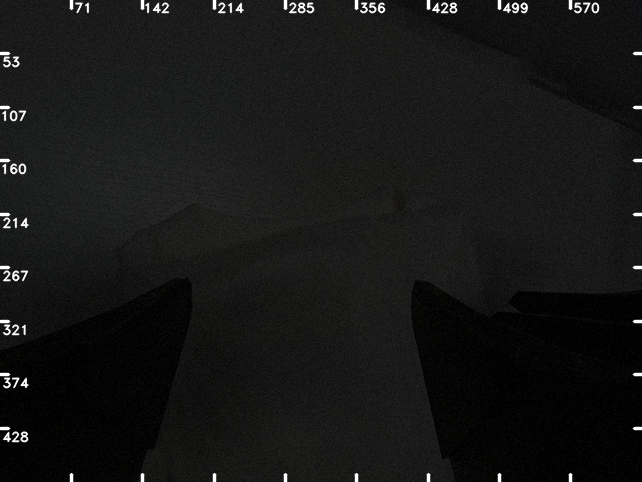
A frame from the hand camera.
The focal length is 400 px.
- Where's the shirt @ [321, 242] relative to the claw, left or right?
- right
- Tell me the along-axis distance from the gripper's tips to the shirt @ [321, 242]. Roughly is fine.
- 10 cm
